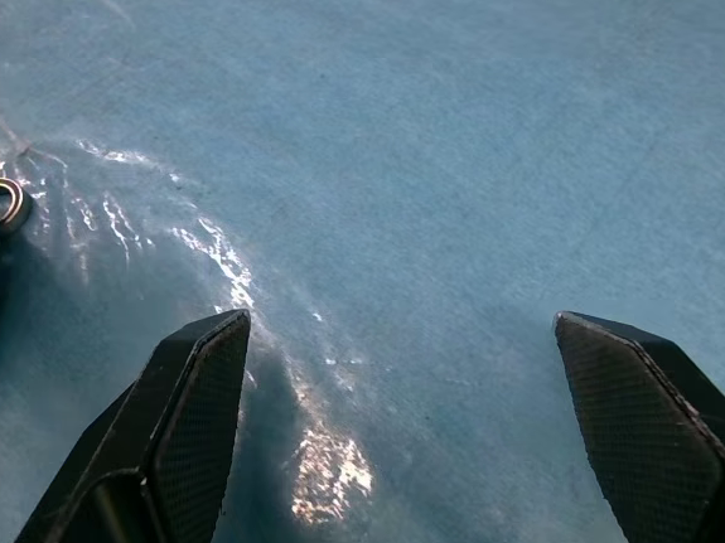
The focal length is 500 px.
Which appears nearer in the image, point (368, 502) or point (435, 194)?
point (368, 502)

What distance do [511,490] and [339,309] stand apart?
54mm

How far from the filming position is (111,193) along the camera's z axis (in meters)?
0.140

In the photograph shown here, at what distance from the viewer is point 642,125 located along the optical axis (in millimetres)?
149

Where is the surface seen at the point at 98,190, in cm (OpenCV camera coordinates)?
(-7.6, -2.3, 14.1)

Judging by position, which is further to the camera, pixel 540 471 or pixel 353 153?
pixel 353 153

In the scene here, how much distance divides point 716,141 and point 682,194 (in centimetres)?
2.5

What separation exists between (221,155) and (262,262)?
4.1 cm

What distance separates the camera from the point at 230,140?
0.150 m

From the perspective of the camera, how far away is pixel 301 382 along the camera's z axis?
113 mm

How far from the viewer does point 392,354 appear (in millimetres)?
115

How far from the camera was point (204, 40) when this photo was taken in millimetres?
176

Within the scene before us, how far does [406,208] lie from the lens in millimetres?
135

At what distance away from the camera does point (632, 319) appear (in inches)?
4.61

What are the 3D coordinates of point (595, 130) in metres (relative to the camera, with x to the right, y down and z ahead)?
(0.069, -0.041, 0.149)

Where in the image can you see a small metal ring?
(3,202)

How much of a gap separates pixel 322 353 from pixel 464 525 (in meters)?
0.047
